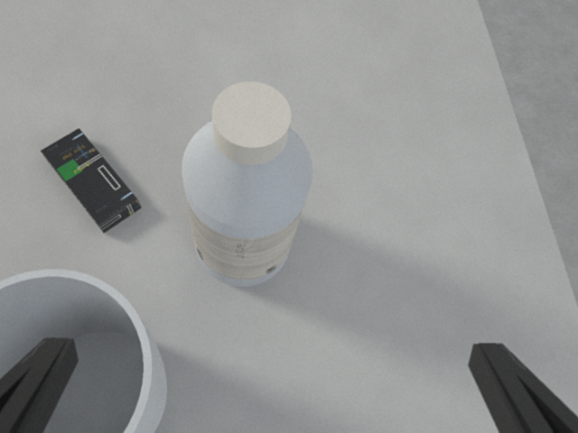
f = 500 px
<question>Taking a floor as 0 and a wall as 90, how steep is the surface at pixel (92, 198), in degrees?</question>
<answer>0 degrees</answer>
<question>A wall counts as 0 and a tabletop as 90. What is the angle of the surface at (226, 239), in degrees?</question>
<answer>0 degrees</answer>
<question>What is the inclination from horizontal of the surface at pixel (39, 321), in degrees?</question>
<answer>87 degrees</answer>
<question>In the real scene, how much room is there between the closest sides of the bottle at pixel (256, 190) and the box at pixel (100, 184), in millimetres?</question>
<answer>37 mm</answer>
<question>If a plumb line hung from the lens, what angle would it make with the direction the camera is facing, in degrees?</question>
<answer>24 degrees</answer>
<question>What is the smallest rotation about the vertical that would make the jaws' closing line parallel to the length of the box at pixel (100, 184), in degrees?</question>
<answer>49 degrees</answer>
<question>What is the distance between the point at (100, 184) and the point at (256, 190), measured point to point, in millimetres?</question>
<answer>142 mm</answer>
